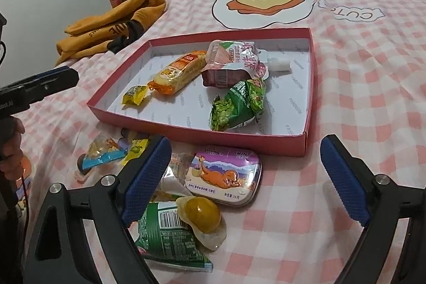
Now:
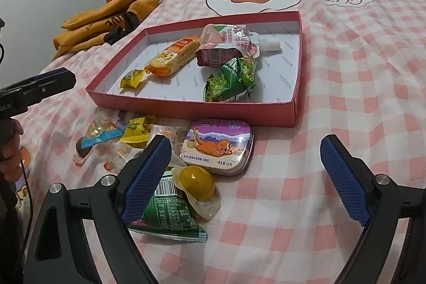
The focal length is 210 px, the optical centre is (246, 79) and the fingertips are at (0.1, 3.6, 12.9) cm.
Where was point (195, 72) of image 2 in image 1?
[201, 92]
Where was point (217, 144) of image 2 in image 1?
[223, 174]
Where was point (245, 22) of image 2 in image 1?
[254, 39]
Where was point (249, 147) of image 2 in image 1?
[257, 179]
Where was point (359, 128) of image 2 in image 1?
[371, 159]
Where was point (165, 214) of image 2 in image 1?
[170, 247]
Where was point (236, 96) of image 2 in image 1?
[243, 123]
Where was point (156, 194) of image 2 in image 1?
[161, 226]
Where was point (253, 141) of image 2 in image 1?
[261, 172]
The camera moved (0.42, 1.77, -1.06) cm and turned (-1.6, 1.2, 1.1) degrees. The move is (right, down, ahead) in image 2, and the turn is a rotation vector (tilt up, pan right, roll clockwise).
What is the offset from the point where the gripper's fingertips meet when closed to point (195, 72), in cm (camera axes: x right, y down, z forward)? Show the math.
In image 1: (201, 92)
Lens distortion: small
Without the rotation = (201, 92) rotated by (1.6, -1.2, -1.1) degrees = (197, 87)
Disparity in y = 87 - 72 = 15 px
Pixels from centre = 87 - 79 = 8 px
Depth = (focal length · move down - pixels from centre · move ahead) / disparity = (210 · 1.77 - 8 · (-1.06)) / 15 = (371.7 - (-8.48)) / 15 = 380.18 / 15 = 25.3 cm
Right of the camera ≈ -6.3 cm
Down from the camera ≈ -0.9 cm
Offset = (right, down, depth) - fingertips = (-6.3, -0.9, 25.3) - (0.1, 3.6, 12.9) = (-6.4, -4.5, 12.4) cm
Between the fingers? no
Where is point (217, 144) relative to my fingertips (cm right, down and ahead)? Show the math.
In image 1: (223, 174)
Lens distortion: too large to triangulate
Estimated depth ≈ 16.1 cm
Right of the camera ≈ -2.4 cm
Down from the camera ≈ 5.2 cm
Offset = (right, down, depth) - fingertips = (-2.4, 5.2, 16.1) - (0.1, 3.6, 12.9) = (-2.5, 1.6, 3.2) cm
Between the fingers? no
